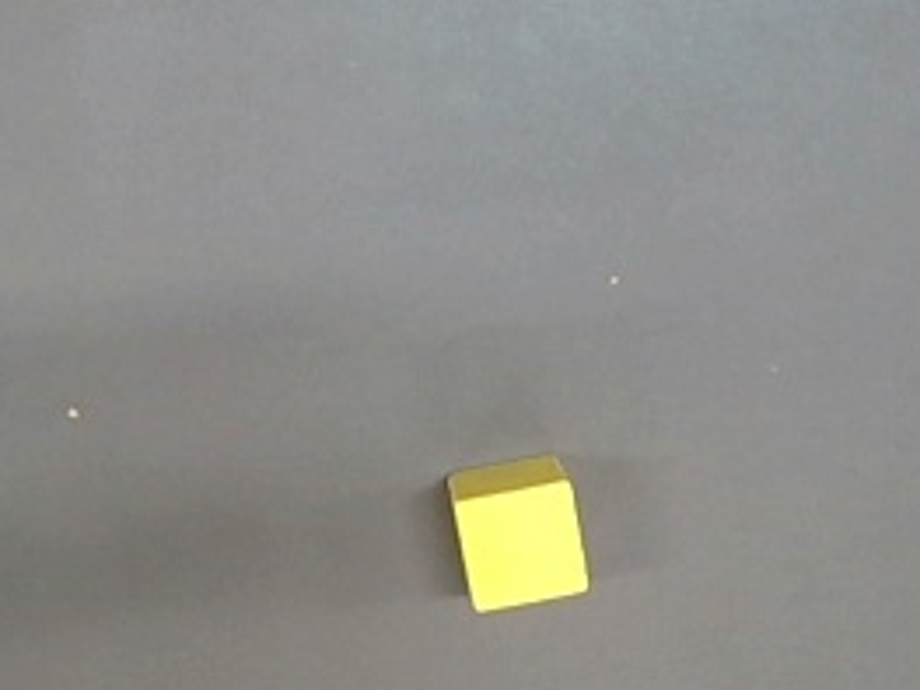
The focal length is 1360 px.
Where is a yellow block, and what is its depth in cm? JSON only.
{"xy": [512, 513], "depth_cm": 56.4}
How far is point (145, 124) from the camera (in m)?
0.59
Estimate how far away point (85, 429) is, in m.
0.61
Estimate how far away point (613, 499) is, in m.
0.61
